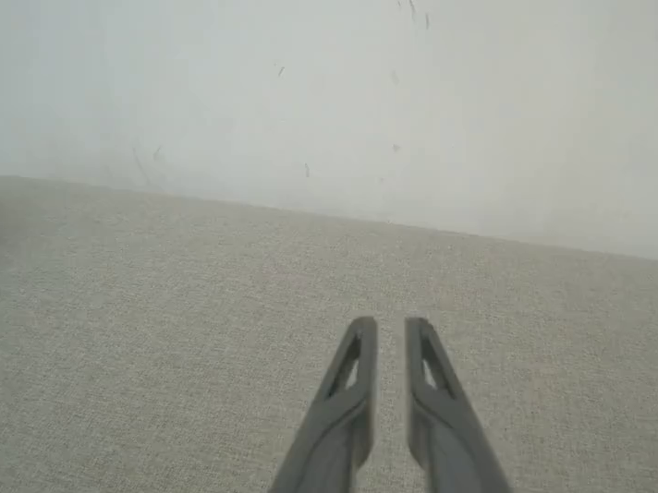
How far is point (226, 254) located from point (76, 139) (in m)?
0.45

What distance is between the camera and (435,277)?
391 mm

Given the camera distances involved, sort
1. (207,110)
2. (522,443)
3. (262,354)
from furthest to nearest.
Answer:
(207,110) → (262,354) → (522,443)

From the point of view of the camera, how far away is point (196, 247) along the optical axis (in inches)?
17.03

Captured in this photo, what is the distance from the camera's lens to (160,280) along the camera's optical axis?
38.6 centimetres

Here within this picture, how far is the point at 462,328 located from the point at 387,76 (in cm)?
34.5

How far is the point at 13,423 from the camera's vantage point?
275mm

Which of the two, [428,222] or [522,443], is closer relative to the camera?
[522,443]

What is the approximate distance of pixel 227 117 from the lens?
2.107 feet

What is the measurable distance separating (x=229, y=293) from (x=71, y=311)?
11.0 cm

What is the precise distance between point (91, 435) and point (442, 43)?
1.611 ft

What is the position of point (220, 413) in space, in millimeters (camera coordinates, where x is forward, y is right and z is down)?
(273, -63, 98)

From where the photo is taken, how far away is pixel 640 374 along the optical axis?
0.29 metres

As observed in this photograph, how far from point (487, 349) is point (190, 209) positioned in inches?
13.61

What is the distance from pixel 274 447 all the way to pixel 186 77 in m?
0.52

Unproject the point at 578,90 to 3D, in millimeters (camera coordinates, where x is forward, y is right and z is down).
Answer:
(494, 281, -178)

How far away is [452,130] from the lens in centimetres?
55.9

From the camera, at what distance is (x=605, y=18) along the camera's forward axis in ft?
1.48

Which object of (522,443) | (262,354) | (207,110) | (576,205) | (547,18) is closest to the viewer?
(522,443)

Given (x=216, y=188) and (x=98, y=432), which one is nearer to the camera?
(x=98, y=432)

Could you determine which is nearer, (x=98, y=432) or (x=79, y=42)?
(x=98, y=432)

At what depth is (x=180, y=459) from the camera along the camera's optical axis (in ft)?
0.83

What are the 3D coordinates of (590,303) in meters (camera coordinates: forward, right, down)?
(0.363, 0.222, 0.048)
